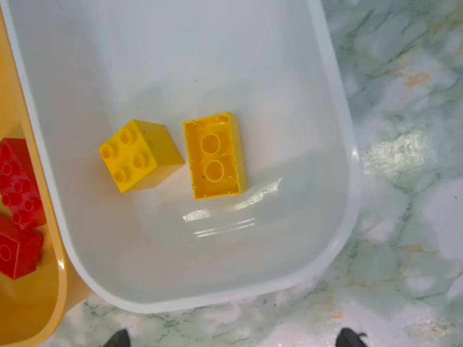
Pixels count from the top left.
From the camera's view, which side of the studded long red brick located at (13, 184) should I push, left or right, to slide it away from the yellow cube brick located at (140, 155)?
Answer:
Right.
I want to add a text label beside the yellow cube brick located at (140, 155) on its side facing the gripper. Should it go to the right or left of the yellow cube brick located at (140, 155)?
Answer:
Right.
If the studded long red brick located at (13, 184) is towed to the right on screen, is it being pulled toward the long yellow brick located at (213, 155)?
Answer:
Yes.
